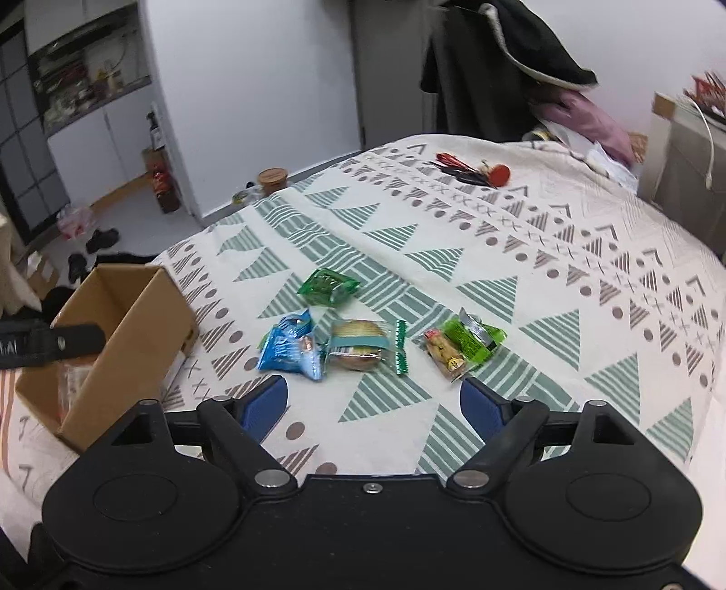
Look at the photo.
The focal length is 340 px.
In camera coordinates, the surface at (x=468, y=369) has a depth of 283 mm.
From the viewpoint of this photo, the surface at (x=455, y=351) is 288 mm away.
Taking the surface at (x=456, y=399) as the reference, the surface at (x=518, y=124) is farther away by 444 mm.
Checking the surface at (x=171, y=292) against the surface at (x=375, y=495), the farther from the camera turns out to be the surface at (x=171, y=292).
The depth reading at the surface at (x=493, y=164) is 574 mm.
